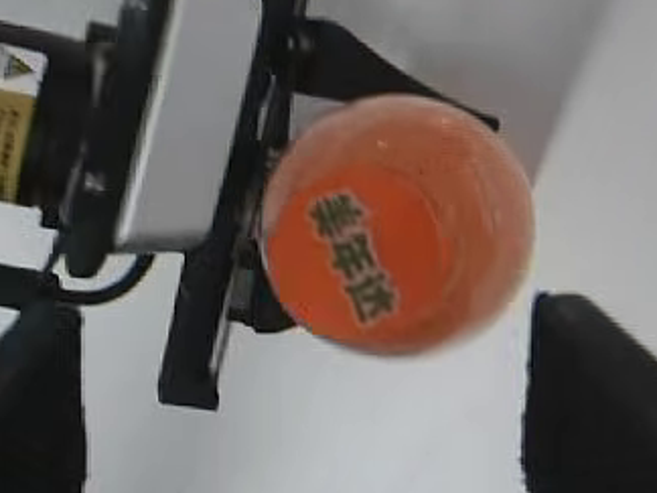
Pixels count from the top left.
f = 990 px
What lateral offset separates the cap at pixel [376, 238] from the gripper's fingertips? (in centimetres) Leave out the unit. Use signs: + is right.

+1.2

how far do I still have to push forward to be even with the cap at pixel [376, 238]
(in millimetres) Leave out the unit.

40

